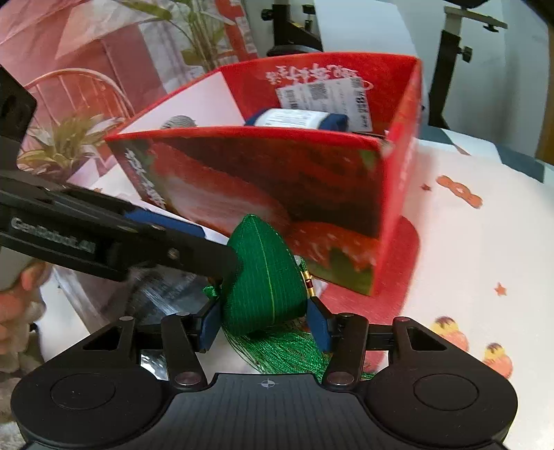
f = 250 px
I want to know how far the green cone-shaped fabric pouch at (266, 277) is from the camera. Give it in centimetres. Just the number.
13.1

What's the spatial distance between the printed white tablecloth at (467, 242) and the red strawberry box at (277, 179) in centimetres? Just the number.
18.3

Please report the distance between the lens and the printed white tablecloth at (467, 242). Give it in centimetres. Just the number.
17.9

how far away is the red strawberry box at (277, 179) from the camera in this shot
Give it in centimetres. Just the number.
14.1

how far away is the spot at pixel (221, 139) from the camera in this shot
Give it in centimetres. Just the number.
14.0

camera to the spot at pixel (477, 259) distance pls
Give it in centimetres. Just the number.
16.6

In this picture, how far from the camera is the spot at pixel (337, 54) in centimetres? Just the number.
23.9

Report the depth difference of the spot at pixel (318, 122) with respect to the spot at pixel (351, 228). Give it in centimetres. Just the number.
14.3

